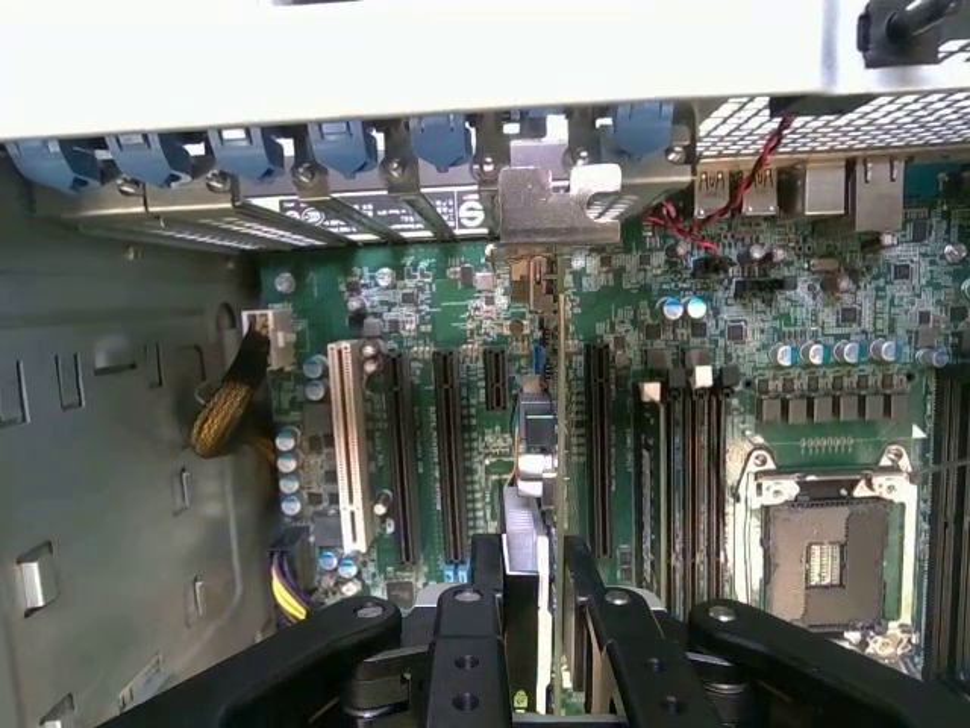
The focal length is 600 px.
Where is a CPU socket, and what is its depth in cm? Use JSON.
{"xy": [826, 552], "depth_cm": 25.0}
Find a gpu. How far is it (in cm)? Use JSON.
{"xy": [544, 442], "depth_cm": 14.7}
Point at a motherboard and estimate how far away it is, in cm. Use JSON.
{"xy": [728, 305], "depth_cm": 24.0}
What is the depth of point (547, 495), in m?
0.147
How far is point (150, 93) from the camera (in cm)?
8.9
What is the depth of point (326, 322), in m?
0.246
